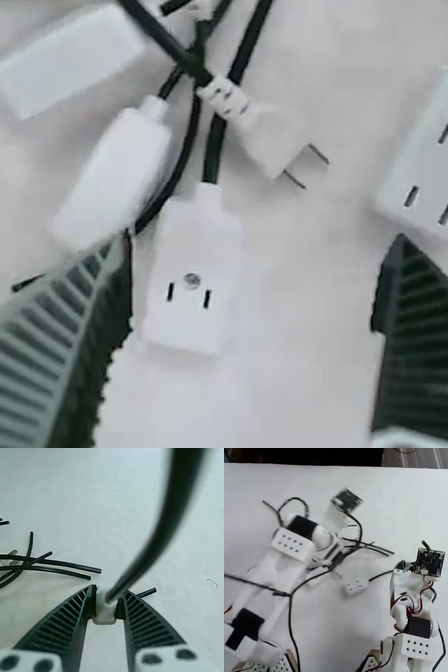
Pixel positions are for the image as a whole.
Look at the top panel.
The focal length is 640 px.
The length of the plain white block near (71, 52) is what? Answer in centimeters.

Around 4.4 centimeters

Can the hand, opened 5 centimeters, get around the plain white block near (71, 52)? Answer yes or no.

Yes

what depth is the white single outlet socket near (191, 281) at
Answer in centimeters.

Around 19.9 centimeters

